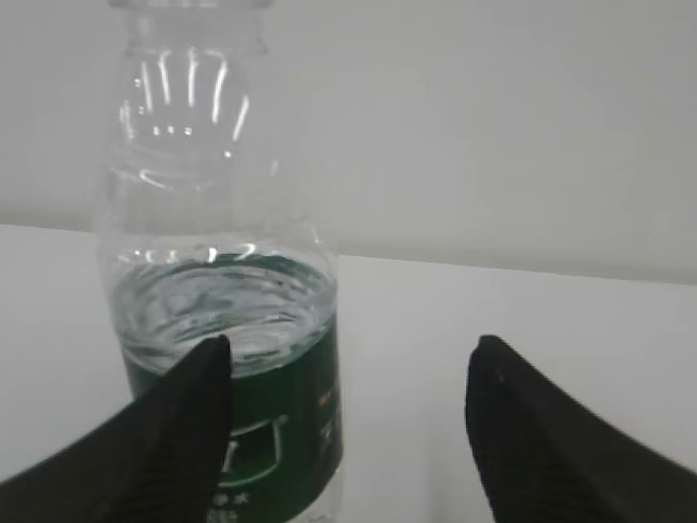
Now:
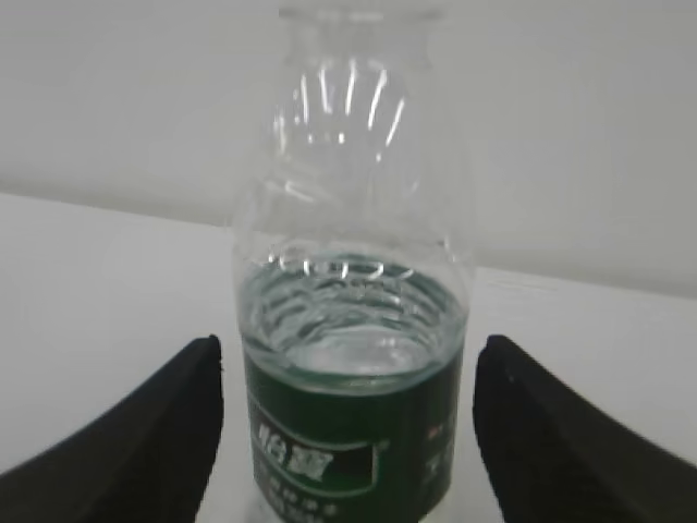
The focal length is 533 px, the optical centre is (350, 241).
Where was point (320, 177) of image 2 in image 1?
[173, 167]
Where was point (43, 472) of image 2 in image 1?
on the gripper
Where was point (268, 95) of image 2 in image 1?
[108, 86]
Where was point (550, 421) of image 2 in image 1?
on the gripper
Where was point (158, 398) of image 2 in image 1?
on the gripper
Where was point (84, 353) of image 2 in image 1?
out of view
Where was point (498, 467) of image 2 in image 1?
on the gripper
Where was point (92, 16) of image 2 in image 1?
out of view
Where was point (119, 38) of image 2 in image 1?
out of view
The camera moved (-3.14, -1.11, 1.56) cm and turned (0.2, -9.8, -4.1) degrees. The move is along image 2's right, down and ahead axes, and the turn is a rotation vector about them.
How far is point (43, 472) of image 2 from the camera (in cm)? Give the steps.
Same point in image 1: it moves with the camera, so can't triangulate
Depth by eye ~ 7.0 cm
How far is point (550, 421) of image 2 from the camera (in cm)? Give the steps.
Same point in image 1: it moves with the camera, so can't triangulate
Depth by eye ~ 8.2 cm
